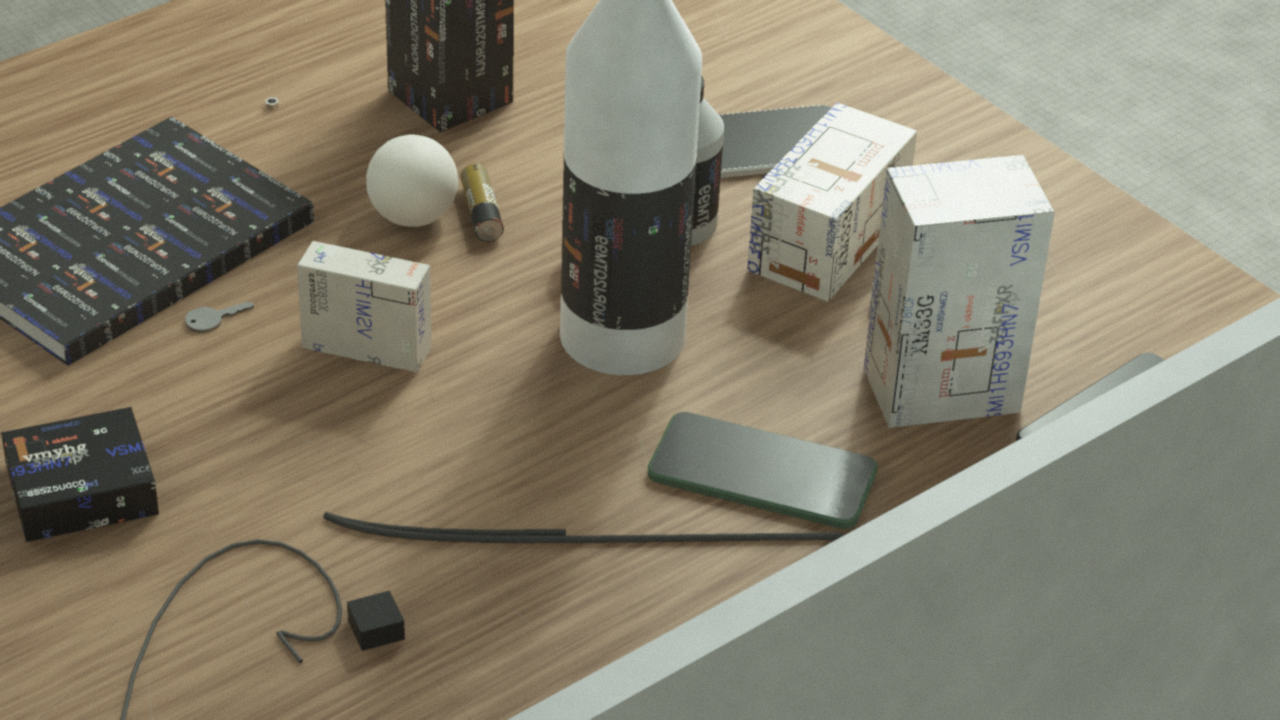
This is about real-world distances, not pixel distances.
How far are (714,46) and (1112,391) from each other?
3.031 feet

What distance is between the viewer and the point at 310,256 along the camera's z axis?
5.870 ft

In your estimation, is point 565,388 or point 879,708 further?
point 565,388

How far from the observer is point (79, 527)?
5.509ft

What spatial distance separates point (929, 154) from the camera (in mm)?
2033

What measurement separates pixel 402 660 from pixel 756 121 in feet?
2.029

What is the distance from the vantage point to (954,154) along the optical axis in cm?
203.5

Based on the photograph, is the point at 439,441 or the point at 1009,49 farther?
the point at 1009,49

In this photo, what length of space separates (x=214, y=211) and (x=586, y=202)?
1.072 ft

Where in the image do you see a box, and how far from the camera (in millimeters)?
[365,306], 1788 millimeters

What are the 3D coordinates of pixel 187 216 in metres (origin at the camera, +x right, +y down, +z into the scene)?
(-0.327, -0.104, 1.910)

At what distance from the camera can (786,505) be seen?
1.712 metres

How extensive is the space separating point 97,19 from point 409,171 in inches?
79.13

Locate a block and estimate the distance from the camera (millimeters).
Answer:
[376,620], 1608 millimeters

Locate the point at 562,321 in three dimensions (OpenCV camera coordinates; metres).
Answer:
(-0.054, -0.027, 1.830)

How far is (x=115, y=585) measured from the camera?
1646 mm

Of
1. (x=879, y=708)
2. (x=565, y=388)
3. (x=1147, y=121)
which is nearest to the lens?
(x=879, y=708)

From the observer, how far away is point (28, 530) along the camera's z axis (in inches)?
65.59

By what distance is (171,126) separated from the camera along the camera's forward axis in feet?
6.546
